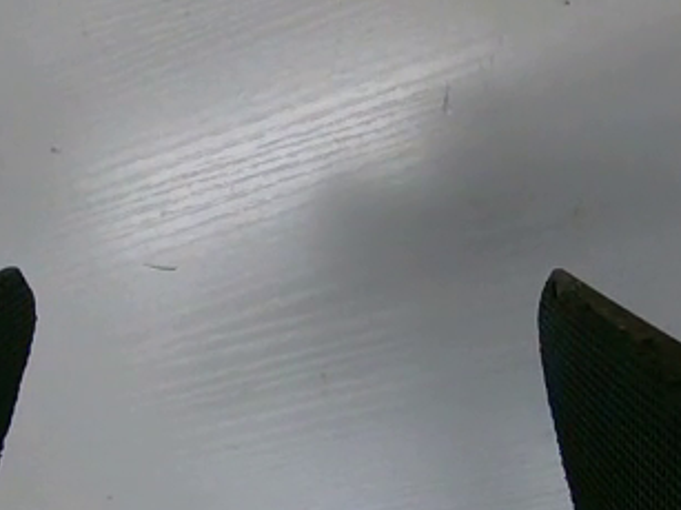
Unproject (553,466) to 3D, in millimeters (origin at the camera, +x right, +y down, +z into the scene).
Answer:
(72, 71, 304)

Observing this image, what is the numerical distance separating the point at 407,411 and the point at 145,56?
0.154 metres

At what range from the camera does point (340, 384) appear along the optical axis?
0.309 metres

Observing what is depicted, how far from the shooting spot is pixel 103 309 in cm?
31.6

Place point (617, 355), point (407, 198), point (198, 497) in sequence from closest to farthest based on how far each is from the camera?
point (617, 355), point (407, 198), point (198, 497)

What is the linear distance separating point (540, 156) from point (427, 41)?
0.176ft

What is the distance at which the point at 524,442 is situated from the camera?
0.997 feet

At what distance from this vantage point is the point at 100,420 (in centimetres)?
32.2

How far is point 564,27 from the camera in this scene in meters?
0.282

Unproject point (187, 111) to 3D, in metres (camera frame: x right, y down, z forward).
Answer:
(-0.054, -0.050, 0.301)

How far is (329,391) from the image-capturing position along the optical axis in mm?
310

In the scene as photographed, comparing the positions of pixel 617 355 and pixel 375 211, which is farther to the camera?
pixel 375 211

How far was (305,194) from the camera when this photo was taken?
300mm

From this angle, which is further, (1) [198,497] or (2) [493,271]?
(1) [198,497]

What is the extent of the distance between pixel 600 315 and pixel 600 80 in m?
0.182

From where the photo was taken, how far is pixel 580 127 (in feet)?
0.938

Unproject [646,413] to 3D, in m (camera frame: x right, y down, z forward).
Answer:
(0.034, 0.018, 0.101)

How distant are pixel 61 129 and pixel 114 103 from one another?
0.88 inches

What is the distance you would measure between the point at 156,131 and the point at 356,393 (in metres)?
0.115

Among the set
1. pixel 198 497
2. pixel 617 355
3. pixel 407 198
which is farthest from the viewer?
pixel 198 497

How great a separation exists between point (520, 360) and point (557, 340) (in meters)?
0.167

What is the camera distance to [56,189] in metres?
0.311
